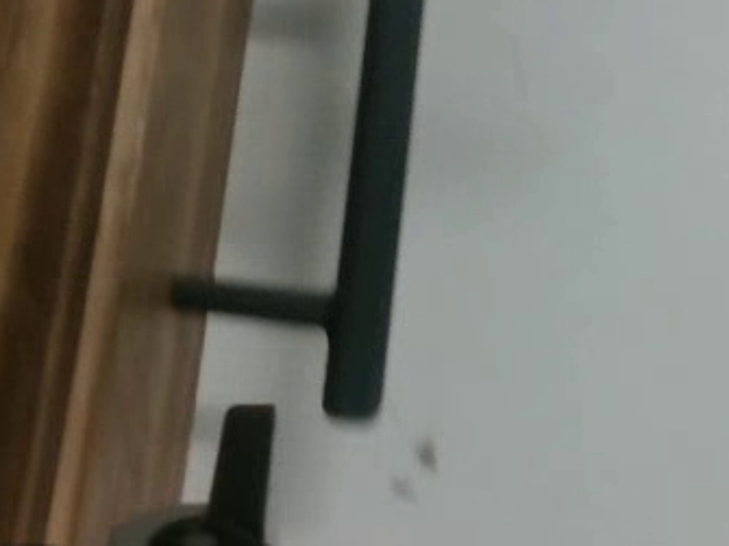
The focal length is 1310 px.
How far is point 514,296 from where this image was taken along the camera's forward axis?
15.86 inches

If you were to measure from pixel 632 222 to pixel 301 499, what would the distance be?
0.13m

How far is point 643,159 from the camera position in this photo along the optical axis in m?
0.41

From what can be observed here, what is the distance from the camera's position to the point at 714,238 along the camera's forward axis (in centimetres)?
40.1

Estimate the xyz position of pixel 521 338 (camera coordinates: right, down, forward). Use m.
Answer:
(0.047, 0.020, 0.400)

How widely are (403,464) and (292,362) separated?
1.79 inches

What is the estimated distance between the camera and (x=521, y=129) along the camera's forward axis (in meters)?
0.41

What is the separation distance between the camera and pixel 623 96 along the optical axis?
1.356 ft

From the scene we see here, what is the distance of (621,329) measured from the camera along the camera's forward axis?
1.306ft

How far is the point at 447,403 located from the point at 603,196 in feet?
0.26

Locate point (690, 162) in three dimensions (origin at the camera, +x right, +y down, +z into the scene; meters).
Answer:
(0.100, -0.034, 0.407)

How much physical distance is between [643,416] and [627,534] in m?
0.03

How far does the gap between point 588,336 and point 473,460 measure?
2.00 inches

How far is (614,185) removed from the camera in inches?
16.05

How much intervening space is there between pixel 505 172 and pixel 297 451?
0.11 meters

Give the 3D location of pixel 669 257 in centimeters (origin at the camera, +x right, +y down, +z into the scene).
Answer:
(9.2, -0.5, 40.1)

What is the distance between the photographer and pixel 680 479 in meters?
0.39

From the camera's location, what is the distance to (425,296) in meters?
0.41
